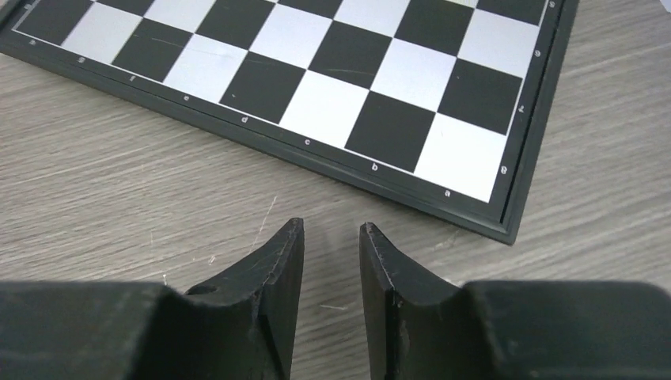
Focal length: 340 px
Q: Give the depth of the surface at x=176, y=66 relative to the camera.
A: 18.9 centimetres.
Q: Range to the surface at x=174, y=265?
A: 17.4 centimetres.
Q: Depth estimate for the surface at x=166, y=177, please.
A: 19.0 centimetres.
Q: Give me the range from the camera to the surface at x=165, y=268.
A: 17.4 centimetres.
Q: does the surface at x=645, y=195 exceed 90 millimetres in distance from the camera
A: Yes.
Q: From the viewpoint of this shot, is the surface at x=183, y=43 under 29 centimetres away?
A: Yes.
